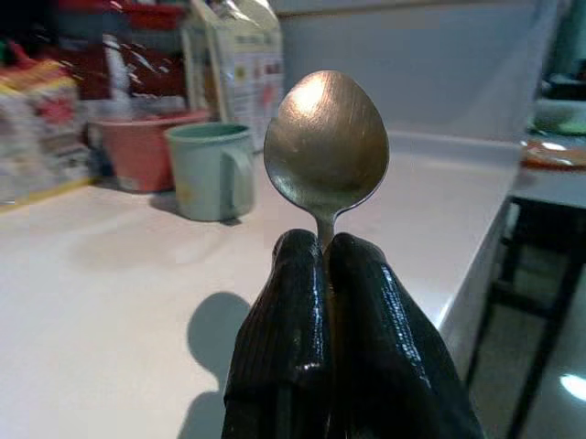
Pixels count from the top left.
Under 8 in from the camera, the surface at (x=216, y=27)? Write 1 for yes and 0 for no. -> 0
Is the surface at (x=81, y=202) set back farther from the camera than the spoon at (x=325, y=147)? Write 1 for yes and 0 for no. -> 1
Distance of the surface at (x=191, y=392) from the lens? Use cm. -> 17.8 cm
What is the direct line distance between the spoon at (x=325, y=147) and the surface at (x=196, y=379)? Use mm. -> 134 mm
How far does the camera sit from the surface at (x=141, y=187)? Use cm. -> 43.7 cm
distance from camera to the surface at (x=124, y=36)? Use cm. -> 53.2 cm
